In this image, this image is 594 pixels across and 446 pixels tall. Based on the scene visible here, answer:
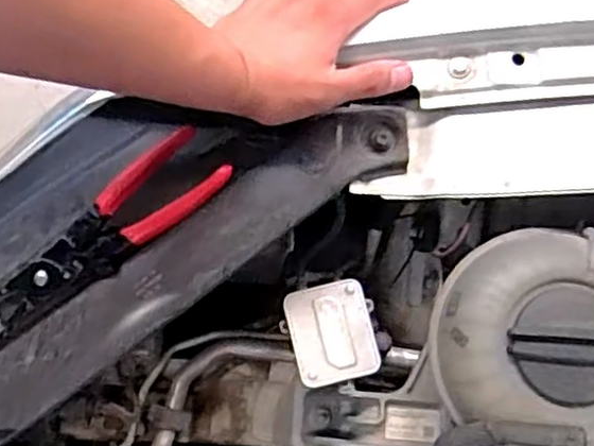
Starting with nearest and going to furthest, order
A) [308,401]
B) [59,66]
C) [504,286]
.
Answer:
[59,66] → [504,286] → [308,401]

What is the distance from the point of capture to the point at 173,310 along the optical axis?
56.5 centimetres

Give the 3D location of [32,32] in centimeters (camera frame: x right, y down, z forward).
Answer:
(-13.9, -10.0, 37.8)

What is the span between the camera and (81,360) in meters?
0.553

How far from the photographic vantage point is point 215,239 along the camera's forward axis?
55.8cm

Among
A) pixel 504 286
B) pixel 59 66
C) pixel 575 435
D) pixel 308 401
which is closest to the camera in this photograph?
pixel 59 66

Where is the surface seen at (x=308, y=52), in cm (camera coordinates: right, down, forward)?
(0.8, -12.5, 53.4)

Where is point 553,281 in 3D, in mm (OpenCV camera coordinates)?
(180, 42, 513)

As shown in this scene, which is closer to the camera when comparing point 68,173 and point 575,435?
point 575,435

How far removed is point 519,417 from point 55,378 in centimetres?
34.3

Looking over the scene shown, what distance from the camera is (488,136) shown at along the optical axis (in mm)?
560

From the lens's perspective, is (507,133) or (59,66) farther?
(507,133)

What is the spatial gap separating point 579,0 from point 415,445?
44.1 cm

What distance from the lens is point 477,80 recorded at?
0.561 metres

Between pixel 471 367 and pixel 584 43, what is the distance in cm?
25.8

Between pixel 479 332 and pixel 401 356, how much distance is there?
148mm

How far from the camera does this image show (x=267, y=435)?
77.2cm

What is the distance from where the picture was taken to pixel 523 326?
1.638ft

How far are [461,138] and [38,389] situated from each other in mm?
382

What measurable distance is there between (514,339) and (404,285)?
186 millimetres

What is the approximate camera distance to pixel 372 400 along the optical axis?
615 millimetres

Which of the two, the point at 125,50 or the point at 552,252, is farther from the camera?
the point at 552,252

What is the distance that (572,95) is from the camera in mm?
552
